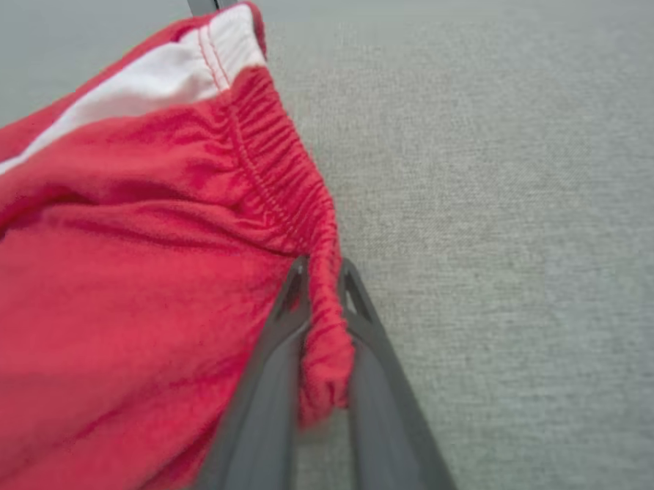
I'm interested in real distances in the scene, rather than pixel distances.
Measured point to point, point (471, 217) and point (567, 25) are 18 centimetres apart.
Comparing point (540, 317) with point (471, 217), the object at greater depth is point (471, 217).
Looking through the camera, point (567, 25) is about 22 centimetres away.
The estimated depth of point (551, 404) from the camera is 10 centimetres.
